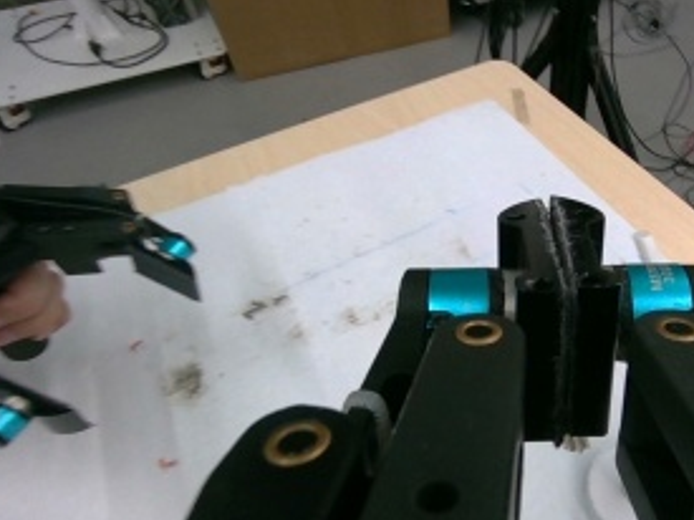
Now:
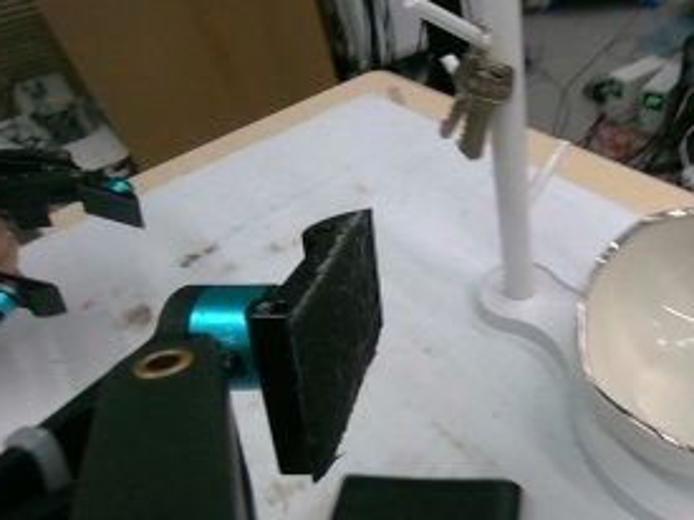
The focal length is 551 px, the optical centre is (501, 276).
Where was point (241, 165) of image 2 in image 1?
[331, 176]
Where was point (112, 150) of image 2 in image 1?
[211, 43]
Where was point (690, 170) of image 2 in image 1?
out of view
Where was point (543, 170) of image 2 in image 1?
hidden
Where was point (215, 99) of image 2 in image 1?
[320, 7]
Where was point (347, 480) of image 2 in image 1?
out of view
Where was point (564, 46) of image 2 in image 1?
out of view
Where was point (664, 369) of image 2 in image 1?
out of view
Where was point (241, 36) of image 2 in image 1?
out of view
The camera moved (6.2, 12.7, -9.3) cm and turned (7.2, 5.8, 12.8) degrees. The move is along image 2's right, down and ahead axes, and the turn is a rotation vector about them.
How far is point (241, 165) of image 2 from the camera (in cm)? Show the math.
Same point in image 1: (331, 176)
Lens distortion: small
Corrected for the turn = (331, 176) rotated by (-7.2, -5.8, -12.8) degrees = (259, 291)
Disparity in y = 291 - 165 = 126 px
Pixels from centre = 291 - 276 = 15 px
Depth = (focal length × move down - pixels from centre × move ahead) / disparity = (551 × 12.7 - 15 × (-9.3)) / 126 = (6997.7 - (-139.5)) / 126 = 7137.2 / 126 = 56.6 cm
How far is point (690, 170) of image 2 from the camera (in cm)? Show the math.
Same point in image 1: out of view, so can't triangulate
Estimated depth ≈ 158.3 cm
